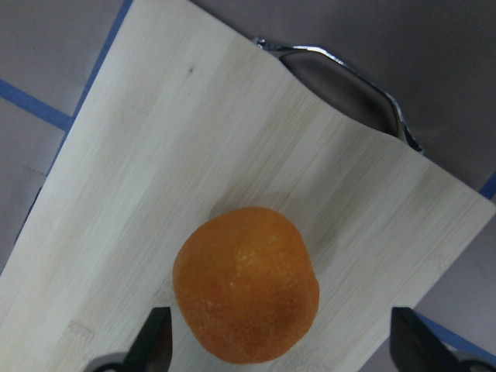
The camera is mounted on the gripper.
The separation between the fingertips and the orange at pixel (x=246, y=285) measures 0.02m.
